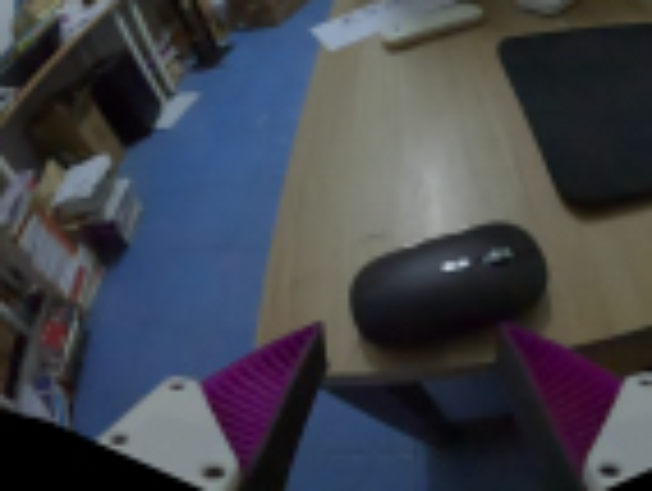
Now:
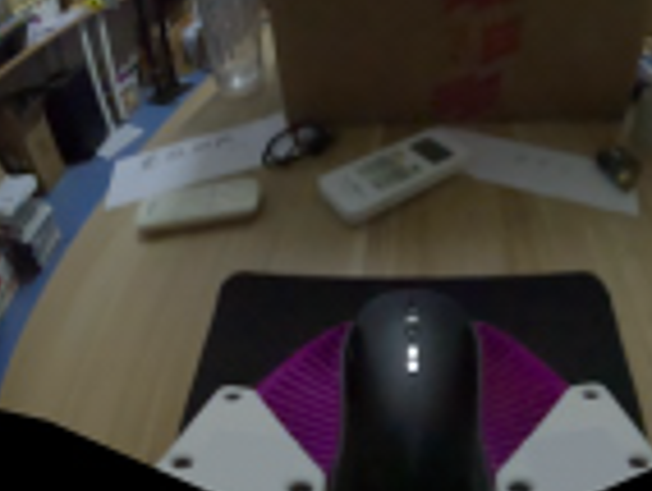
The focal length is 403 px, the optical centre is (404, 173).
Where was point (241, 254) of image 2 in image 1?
[489, 38]
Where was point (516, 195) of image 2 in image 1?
[630, 0]
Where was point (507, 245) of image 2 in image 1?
[641, 19]
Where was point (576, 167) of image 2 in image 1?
out of view
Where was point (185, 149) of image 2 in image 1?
[377, 8]
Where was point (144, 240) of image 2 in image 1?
[398, 52]
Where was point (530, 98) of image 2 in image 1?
out of view
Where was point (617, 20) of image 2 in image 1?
out of view
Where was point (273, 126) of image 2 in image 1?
out of view
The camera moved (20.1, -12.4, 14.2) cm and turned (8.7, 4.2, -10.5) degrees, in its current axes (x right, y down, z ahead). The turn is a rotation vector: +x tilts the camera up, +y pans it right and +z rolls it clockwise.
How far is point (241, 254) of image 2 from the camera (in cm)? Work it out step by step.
Match in image 1: (489, 38)
Lens distortion: too large to triangulate
Depth by eye ≈ 27.9 cm
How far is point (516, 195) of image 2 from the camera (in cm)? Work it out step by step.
Match in image 1: (630, 0)
Lens distortion: too large to triangulate
Depth by eye ≈ 34.2 cm
